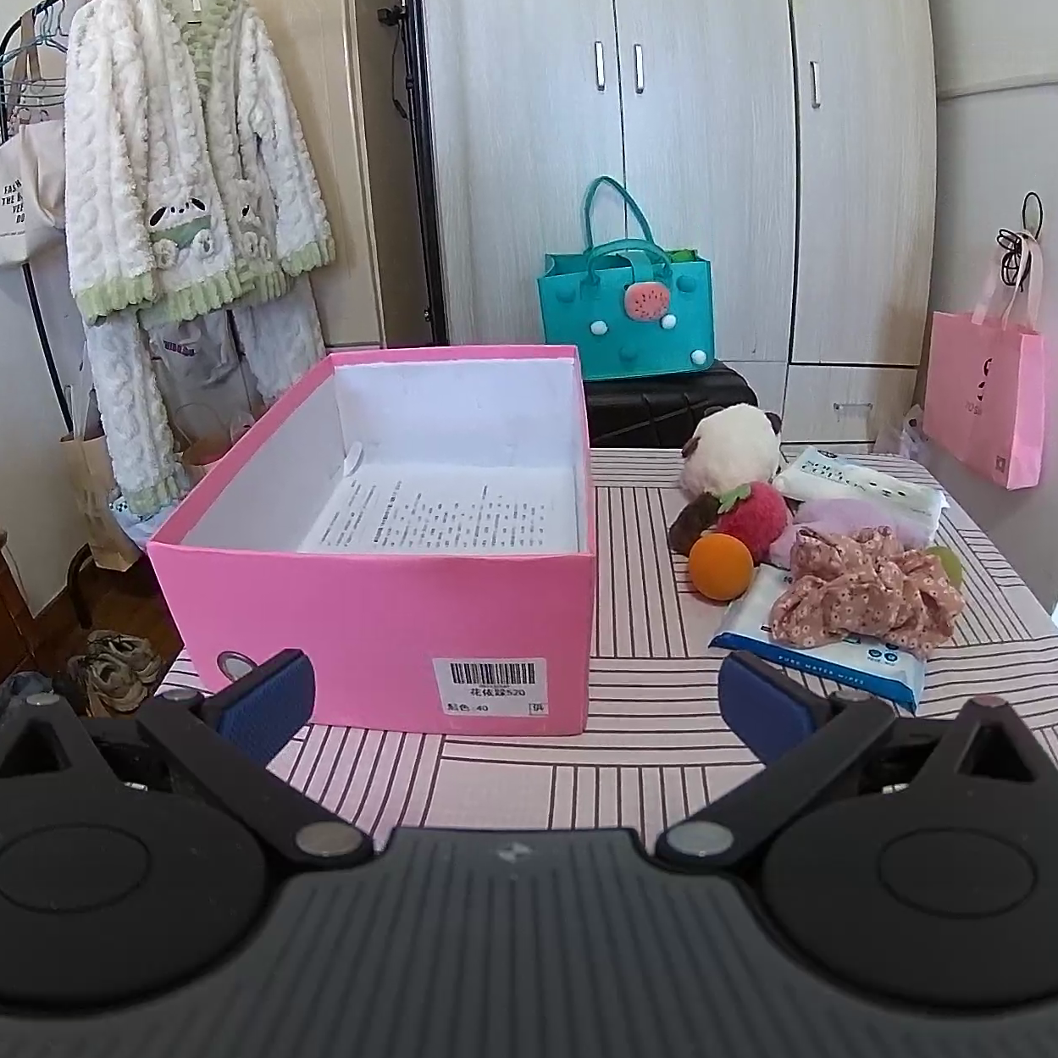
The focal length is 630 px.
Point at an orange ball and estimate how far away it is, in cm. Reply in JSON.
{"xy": [721, 567], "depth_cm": 36.5}
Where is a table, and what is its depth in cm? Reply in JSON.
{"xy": [643, 750], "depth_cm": 28.5}
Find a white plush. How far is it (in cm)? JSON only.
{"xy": [732, 449], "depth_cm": 44.1}
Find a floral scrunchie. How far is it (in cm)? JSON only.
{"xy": [867, 593], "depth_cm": 29.0}
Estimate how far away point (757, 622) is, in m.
0.34
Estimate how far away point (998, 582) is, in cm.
36.5
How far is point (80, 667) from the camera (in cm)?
112.0
